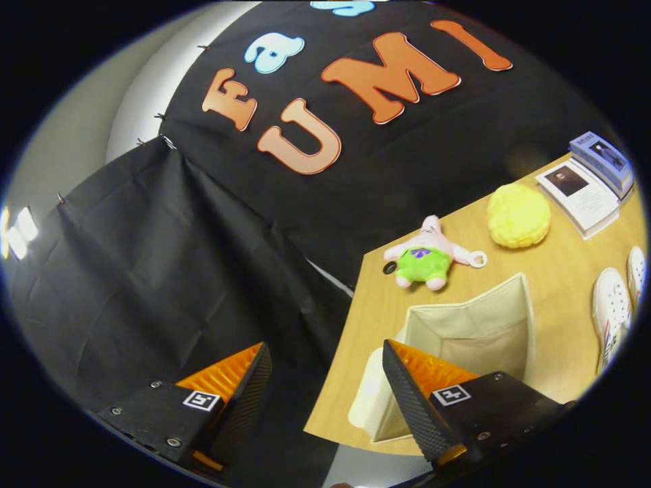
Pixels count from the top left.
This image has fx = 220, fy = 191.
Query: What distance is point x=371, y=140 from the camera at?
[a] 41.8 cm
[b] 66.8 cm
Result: b
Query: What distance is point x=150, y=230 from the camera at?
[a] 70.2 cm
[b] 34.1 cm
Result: a
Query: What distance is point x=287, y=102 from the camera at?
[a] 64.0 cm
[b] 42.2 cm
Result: a
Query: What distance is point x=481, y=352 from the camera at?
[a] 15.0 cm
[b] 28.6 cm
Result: b
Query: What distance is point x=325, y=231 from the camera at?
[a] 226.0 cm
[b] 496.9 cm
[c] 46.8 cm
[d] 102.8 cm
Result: d
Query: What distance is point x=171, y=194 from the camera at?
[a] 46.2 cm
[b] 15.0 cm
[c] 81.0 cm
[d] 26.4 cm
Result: c
